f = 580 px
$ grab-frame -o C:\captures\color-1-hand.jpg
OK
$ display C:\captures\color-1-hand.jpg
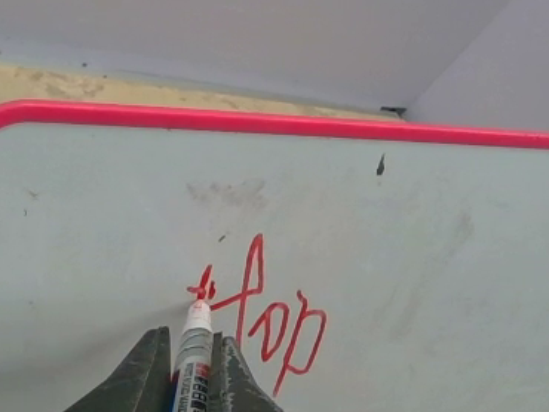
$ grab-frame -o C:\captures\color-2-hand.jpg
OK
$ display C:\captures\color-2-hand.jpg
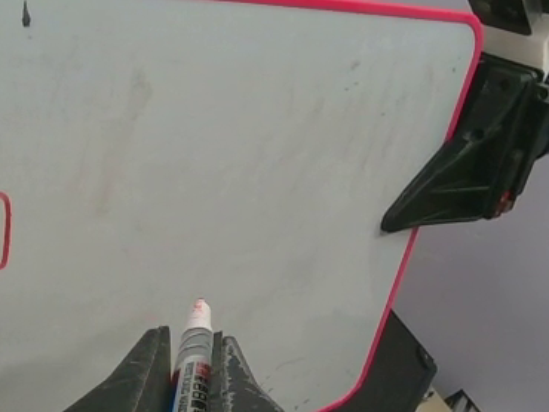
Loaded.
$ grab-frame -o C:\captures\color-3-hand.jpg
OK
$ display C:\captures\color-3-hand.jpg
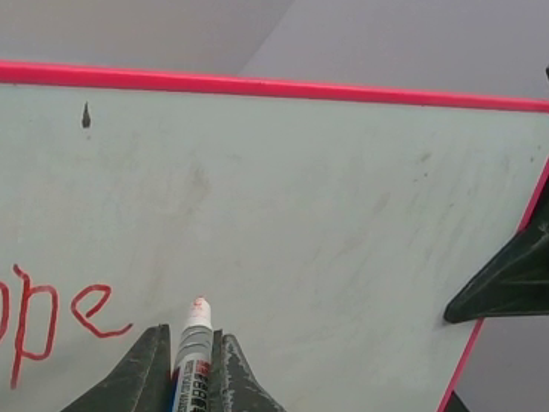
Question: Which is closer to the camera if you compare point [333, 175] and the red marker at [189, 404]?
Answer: The red marker at [189, 404].

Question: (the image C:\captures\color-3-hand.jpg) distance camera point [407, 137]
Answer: About 273 mm.

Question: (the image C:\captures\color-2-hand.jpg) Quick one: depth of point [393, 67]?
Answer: About 316 mm.

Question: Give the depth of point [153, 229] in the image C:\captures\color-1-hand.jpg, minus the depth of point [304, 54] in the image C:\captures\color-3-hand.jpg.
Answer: -711 mm.

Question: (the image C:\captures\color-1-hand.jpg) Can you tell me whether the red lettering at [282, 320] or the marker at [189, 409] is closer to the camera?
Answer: The marker.

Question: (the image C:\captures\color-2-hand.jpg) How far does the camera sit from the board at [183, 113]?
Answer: About 239 mm.

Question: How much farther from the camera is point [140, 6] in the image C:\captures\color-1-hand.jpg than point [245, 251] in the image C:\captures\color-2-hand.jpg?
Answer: 303 mm.

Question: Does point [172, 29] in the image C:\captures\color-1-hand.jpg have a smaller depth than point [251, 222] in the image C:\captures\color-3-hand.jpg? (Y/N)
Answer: N.

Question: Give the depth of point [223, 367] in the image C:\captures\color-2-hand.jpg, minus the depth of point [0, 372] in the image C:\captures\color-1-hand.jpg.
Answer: -73 mm.

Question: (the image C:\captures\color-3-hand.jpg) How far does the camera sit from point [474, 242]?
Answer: About 339 mm.

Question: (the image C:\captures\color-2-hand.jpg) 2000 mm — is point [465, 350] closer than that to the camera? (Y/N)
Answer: Y.

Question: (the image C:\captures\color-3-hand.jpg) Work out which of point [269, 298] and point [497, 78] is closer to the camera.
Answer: Point [269, 298].

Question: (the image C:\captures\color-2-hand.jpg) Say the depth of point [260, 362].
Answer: About 346 mm.

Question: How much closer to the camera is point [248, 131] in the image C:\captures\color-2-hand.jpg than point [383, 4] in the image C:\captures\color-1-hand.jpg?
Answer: 501 mm.

